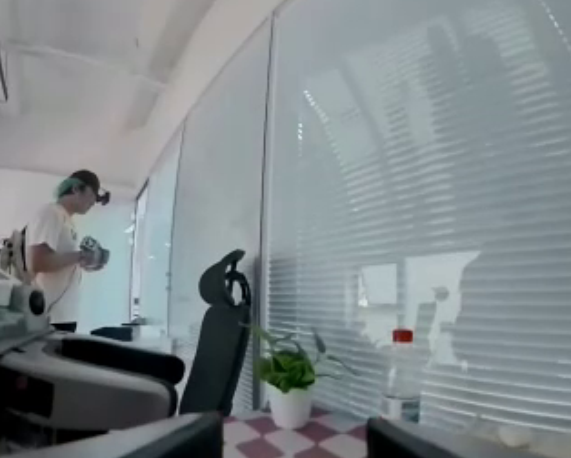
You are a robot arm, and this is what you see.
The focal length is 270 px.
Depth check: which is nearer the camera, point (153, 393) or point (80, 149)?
point (153, 393)
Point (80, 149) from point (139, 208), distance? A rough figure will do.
1152 mm
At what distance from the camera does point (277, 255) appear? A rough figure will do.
908 mm
